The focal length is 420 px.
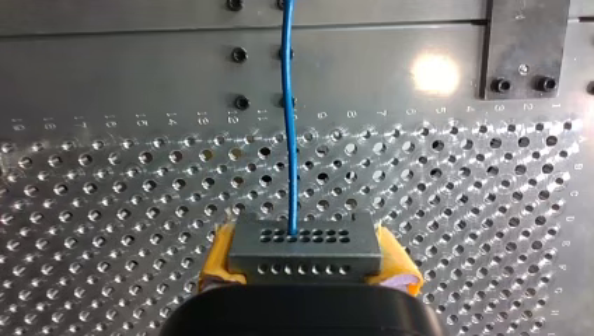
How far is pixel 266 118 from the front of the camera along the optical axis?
283 mm

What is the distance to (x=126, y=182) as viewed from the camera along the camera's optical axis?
29.1 cm

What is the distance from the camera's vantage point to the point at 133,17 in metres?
0.263

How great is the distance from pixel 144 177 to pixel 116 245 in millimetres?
56

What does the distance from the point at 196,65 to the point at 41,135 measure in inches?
4.48

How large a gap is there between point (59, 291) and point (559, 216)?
0.373 m

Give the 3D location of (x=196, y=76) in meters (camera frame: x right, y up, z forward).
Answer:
(-0.066, 0.067, 0.274)

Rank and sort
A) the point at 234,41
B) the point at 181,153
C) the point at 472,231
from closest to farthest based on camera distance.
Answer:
the point at 234,41 → the point at 181,153 → the point at 472,231

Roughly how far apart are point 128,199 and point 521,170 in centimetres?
27.9

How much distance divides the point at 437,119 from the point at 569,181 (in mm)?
110

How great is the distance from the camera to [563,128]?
0.294m

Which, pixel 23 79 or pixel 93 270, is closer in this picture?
pixel 23 79

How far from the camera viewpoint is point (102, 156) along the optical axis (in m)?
0.286

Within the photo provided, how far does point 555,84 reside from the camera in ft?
0.906

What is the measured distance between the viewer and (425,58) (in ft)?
0.908

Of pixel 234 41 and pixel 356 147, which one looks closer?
pixel 234 41

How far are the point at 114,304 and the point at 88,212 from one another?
74mm

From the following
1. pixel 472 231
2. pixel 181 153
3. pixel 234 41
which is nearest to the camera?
pixel 234 41

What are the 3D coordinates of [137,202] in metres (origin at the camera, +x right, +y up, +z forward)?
(-0.113, -0.016, 0.297)

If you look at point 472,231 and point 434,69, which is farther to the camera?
point 472,231

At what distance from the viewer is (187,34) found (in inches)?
10.50

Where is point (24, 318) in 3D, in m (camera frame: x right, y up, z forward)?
(-0.205, -0.104, 0.316)

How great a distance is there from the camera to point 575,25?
275 millimetres
